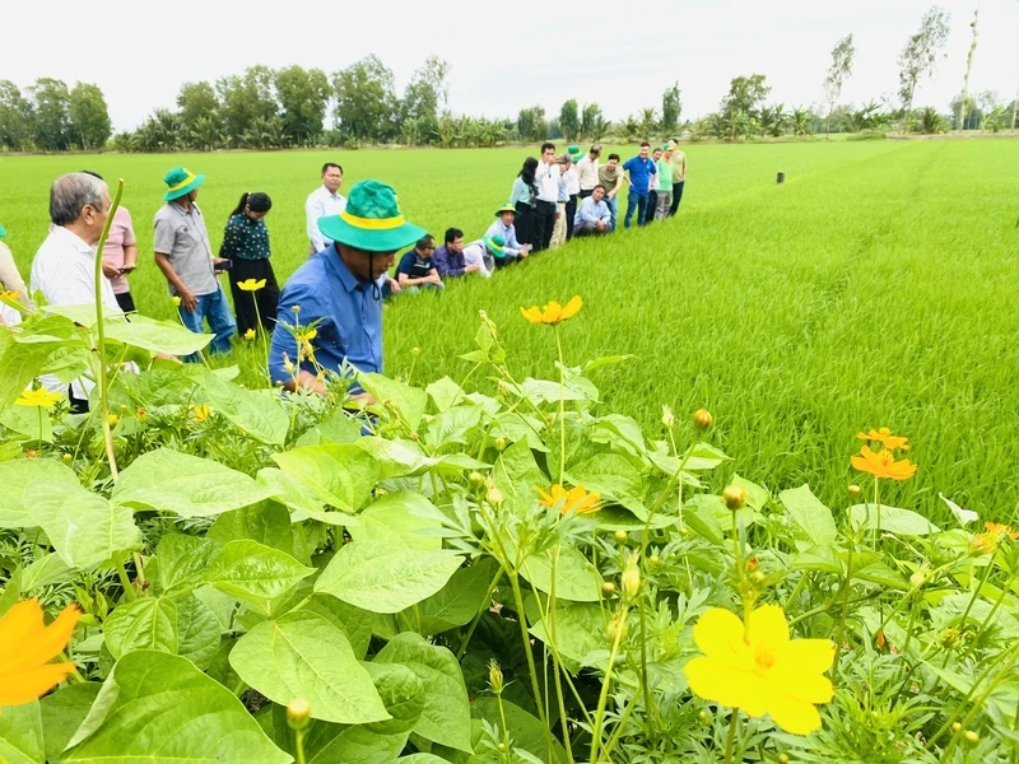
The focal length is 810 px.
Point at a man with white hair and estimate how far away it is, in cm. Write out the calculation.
Location: (74, 259)
Edges: (71, 409), (77, 172)
Size in pixels = √((77 − 71)² + (409 − 172)²) = 237 px
Real size ≈ 90.6 cm
Distance = focal length × real size / size in pixels = 810 × 90.6 / 237 = 309.6 cm
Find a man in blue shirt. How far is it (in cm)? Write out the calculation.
Location: (340, 296)
Edges: (292, 390), (386, 186)
Size in pixels = √((386 − 292)² + (390 − 186)²) = 225 px
Real size ≈ 70.3 cm
Distance = focal length × real size / size in pixels = 810 × 70.3 / 225 = 253.1 cm
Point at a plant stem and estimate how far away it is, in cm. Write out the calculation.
Location: (102, 331)
Edges: (115, 479), (117, 181)
Size in pixels = √((117 − 115)² + (479 − 181)²) = 298 px
Real size ≈ 34.1 cm
Distance = focal length × real size / size in pixels = 810 × 34.1 / 298 = 92.7 cm
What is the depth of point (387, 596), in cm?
84.9
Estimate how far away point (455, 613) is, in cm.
99.4
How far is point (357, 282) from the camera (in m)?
2.634
